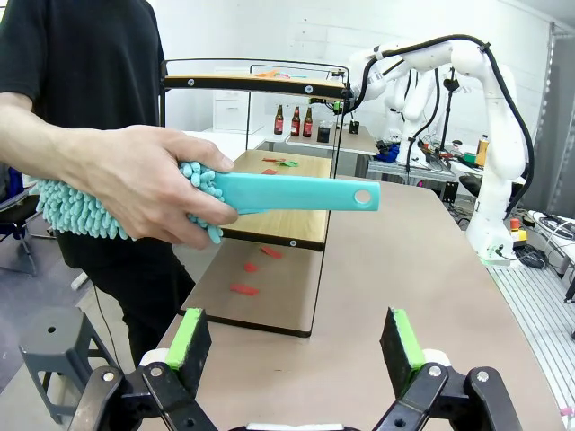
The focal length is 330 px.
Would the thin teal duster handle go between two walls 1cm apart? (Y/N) N
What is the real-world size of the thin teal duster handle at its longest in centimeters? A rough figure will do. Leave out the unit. 13
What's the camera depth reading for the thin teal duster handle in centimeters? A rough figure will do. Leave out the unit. 26
